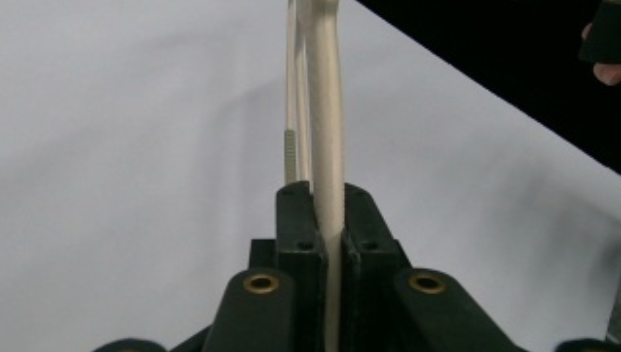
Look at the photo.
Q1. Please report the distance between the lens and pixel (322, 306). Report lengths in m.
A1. 0.083 m.

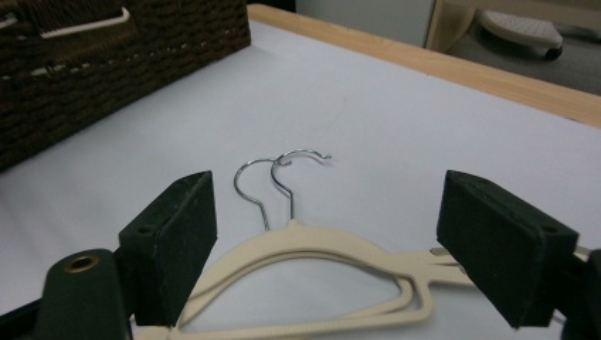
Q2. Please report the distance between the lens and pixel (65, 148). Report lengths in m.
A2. 0.302 m.

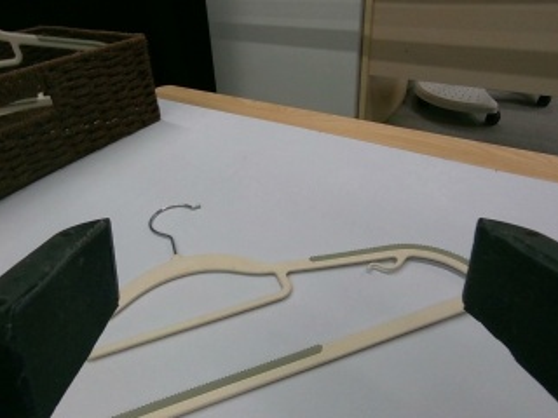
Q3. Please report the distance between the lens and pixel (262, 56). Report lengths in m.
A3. 1.616 m.

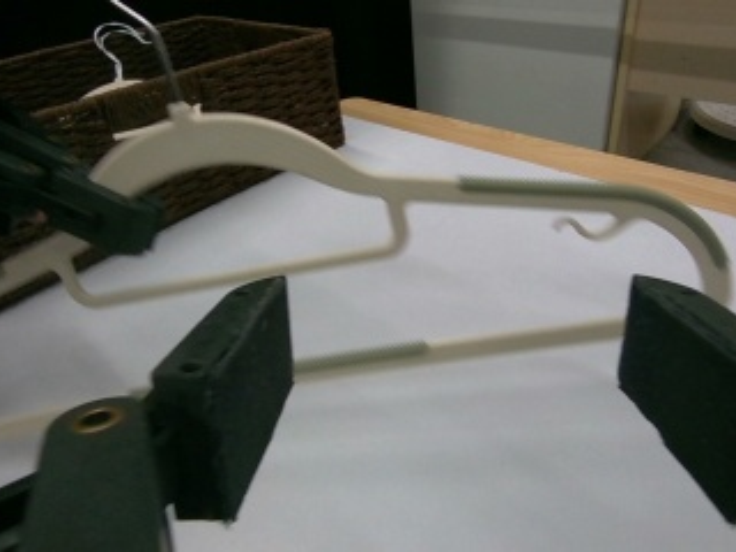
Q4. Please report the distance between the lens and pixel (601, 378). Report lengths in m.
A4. 0.260 m.

